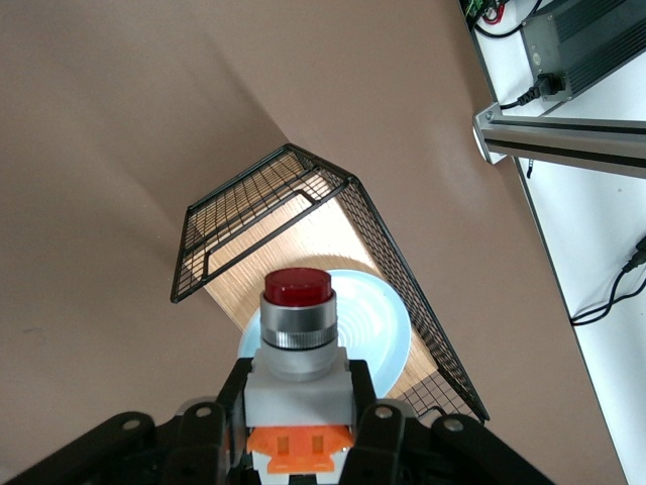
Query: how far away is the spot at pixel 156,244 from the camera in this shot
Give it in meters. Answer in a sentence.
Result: From where the picture was taken, the spot at pixel 156,244 is about 0.496 meters away.
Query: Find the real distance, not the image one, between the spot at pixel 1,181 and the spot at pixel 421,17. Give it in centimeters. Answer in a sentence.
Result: The spot at pixel 421,17 lies at a distance from the spot at pixel 1,181 of about 53.0 centimeters.
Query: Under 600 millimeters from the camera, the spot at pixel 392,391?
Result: Yes
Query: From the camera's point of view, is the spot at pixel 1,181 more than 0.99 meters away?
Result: No
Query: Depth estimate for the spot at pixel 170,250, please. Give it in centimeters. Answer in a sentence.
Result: The spot at pixel 170,250 has a depth from the camera of 50.3 centimeters.
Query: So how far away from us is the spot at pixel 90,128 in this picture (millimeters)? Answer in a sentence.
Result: The estimated depth of the spot at pixel 90,128 from the camera is 436 millimeters.
